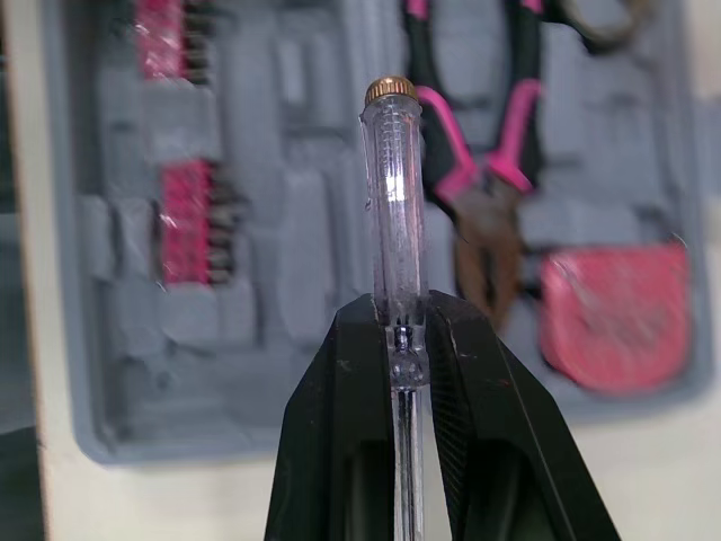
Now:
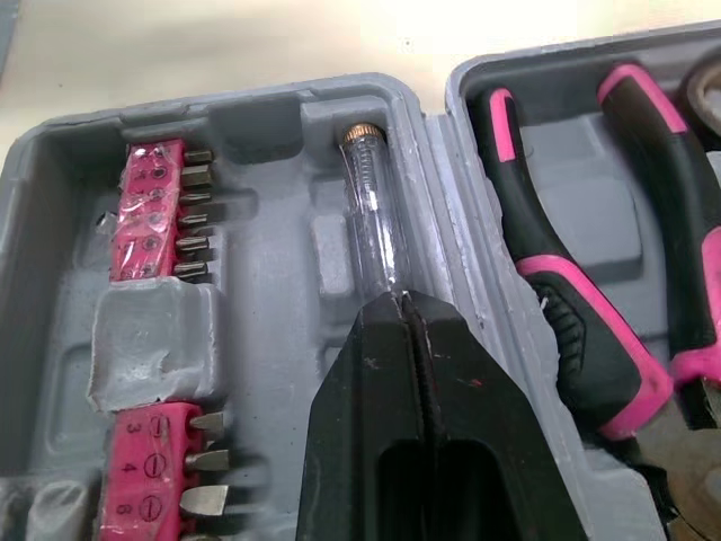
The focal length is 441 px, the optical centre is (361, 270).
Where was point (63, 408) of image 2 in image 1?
[120, 163]
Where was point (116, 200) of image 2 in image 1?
[126, 11]
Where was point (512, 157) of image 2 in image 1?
[423, 16]
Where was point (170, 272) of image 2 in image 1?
[181, 74]
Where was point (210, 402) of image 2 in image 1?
[217, 164]
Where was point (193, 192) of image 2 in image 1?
[189, 11]
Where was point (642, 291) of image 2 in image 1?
[485, 118]
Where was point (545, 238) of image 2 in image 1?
[431, 76]
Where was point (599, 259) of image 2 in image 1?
[464, 94]
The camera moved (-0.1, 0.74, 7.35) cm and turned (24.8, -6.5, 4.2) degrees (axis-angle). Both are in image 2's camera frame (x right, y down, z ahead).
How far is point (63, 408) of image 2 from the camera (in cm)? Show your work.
Match in image 1: (120, 163)
Lens distortion: small
Corrected for the turn = (120, 163) rotated by (-24.8, 6.5, -4.2) degrees = (182, 373)
Parallax in x = 182 − 63 = 119 px
Pixels from centre = 182 − 361 = -179 px
Depth = (focal length × move right − pixels from centre × move ahead) ÷ parallax = (441 × (-0.1) − (-179) × 7.35) ÷ 119 = (-44.1 − (-1315.65)) ÷ 119 = 1271.55 ÷ 119 = 10.7 cm
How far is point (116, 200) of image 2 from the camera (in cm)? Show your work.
Match in image 1: (126, 11)
Lens distortion: small
Corrected for the turn = (126, 11) rotated by (-24.8, 6.5, -4.2) degrees = (203, 245)
Parallax in x = 203 − 116 = 87 px
Pixels from centre = 203 − 361 = -158 px
Depth = (focal length × move right − pixels from centre × move ahead) ÷ parallax = (441 × (-0.1) − (-158) × 7.35) ÷ 87 = (-44.1 − (-1161.3)) ÷ 87 = 1117.2 ÷ 87 = 12.8 cm
